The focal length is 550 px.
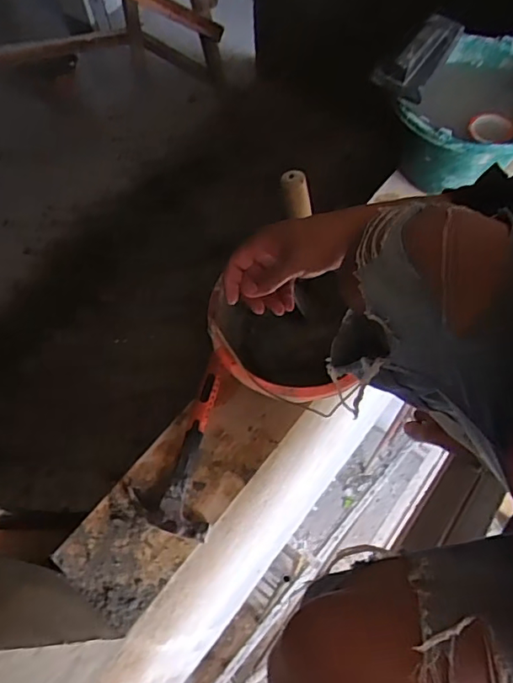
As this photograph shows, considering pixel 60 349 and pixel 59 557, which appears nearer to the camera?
pixel 59 557

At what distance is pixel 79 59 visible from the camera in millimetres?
2376

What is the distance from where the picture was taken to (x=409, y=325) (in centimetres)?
41.8

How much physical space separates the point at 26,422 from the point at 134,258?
2.402ft

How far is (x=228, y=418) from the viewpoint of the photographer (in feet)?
2.870

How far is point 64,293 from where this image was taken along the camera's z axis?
2097mm

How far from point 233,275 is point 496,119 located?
0.691 metres

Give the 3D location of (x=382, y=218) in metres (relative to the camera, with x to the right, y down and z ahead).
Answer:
(0.100, -0.098, 0.437)

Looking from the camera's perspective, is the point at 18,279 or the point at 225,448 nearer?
the point at 225,448

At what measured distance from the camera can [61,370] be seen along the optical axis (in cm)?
205.1

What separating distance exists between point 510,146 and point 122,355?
151.9 centimetres

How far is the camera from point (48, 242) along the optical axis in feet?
7.110

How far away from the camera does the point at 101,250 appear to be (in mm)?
2069

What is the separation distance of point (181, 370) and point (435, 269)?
172.7 cm

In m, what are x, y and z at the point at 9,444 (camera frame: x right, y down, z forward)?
(-0.917, 0.381, 2.012)

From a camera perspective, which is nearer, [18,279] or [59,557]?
[59,557]

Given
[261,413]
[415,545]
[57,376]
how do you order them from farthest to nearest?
1. [57,376]
2. [261,413]
3. [415,545]

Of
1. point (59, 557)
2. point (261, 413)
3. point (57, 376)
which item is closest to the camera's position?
point (59, 557)

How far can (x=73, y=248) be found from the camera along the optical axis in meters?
2.106

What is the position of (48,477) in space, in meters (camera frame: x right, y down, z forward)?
(-0.678, 0.441, 1.763)

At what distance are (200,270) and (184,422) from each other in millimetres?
1324

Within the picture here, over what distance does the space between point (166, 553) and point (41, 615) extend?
244 millimetres

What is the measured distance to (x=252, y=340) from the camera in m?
0.797
